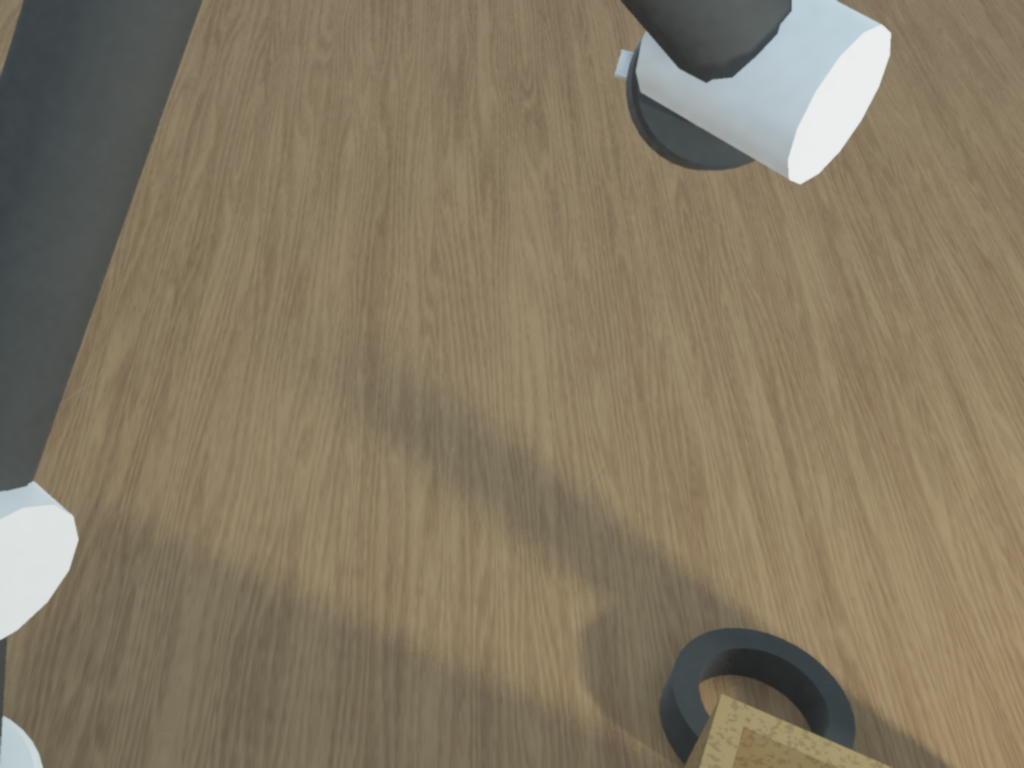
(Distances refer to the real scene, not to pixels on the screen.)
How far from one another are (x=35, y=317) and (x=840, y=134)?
0.316m

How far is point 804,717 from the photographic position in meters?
0.858

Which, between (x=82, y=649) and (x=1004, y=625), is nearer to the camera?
(x=82, y=649)

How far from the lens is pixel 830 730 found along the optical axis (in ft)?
2.697

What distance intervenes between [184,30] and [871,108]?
1184 millimetres

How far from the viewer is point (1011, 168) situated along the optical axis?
1516 millimetres

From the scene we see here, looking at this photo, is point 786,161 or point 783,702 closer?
point 786,161

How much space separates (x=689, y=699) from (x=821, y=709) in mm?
83

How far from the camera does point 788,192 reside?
4.449ft

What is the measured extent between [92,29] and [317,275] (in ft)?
2.031

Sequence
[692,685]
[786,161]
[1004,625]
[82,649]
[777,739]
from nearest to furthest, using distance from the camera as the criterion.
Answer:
[786,161] < [777,739] < [82,649] < [692,685] < [1004,625]

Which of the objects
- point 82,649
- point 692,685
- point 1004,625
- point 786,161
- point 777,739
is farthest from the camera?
point 1004,625

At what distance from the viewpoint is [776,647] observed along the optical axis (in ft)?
2.828

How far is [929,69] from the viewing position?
1.668 metres

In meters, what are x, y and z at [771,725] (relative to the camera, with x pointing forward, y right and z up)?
(0.684, 0.119, -0.157)

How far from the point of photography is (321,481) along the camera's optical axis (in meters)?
0.912

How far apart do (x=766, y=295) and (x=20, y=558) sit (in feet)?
2.552

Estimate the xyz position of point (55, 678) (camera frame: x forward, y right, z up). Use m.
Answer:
(0.753, -0.231, -0.149)

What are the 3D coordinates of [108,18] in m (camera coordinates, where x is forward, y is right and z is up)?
(0.458, -0.124, 0.113)

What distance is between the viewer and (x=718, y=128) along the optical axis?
0.581 m

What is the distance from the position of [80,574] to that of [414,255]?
1.345 ft

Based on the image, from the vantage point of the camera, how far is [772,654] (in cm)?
85.7
